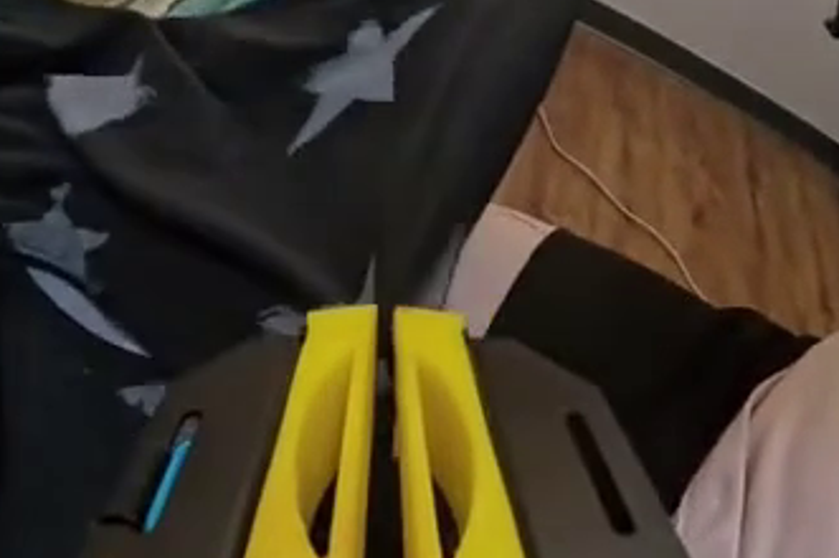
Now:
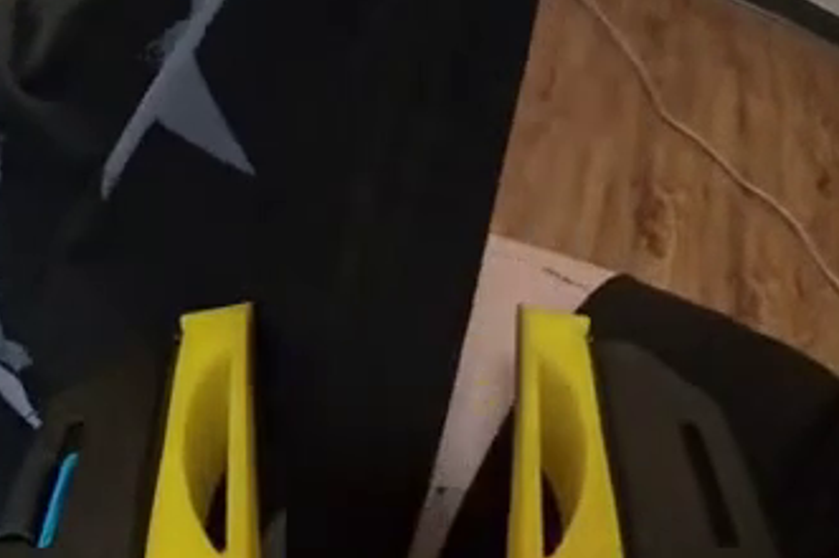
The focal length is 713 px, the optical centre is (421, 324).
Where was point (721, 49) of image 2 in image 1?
[610, 93]
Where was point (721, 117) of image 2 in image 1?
[607, 155]
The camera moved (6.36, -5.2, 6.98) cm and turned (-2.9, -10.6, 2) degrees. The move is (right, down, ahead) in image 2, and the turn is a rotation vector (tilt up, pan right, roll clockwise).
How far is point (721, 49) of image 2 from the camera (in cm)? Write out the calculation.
In image 1: (610, 93)
Lens distortion: too large to triangulate
Depth ≈ 143.8 cm
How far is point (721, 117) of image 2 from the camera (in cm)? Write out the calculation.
In image 1: (607, 155)
Lens distortion: too large to triangulate
Depth ≈ 132.4 cm
